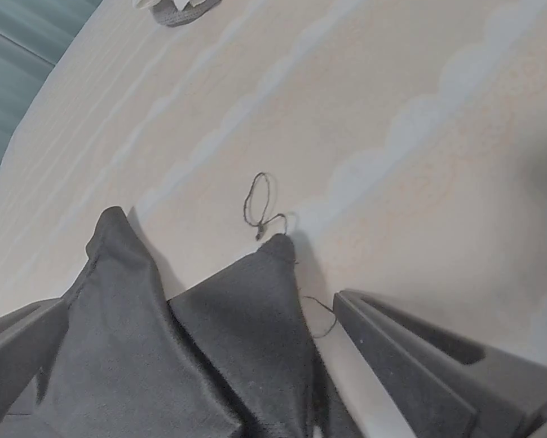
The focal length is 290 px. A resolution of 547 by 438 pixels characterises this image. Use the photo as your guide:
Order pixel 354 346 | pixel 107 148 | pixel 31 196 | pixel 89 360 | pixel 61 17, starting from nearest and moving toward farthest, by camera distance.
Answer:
1. pixel 354 346
2. pixel 89 360
3. pixel 107 148
4. pixel 31 196
5. pixel 61 17

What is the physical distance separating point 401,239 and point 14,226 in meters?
0.603

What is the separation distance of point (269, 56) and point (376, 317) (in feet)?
0.472

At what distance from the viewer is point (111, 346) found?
0.498ft

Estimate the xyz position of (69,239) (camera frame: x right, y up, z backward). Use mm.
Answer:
(-191, -27, -236)

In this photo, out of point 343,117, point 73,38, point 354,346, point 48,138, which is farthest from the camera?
point 73,38

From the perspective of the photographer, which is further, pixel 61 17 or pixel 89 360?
pixel 61 17

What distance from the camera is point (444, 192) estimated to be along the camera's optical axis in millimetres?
94

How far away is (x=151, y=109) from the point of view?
0.215 meters

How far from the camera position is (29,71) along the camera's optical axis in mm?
1093

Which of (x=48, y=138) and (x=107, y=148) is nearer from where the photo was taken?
(x=107, y=148)

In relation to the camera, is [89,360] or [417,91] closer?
[417,91]

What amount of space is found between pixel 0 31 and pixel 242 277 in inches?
69.69

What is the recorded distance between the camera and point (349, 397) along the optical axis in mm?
93

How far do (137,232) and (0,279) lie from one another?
1.431 feet

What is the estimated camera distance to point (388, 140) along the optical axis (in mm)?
108

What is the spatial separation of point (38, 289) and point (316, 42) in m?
0.342

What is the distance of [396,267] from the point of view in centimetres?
9.7

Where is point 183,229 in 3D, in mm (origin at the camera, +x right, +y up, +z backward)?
(-48, -7, -155)

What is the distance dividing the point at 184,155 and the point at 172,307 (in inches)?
3.59

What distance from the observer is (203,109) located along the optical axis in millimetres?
177

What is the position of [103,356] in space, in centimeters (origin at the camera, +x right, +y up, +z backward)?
(-9.6, -8.8, -15.3)

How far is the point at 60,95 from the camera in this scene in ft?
1.770
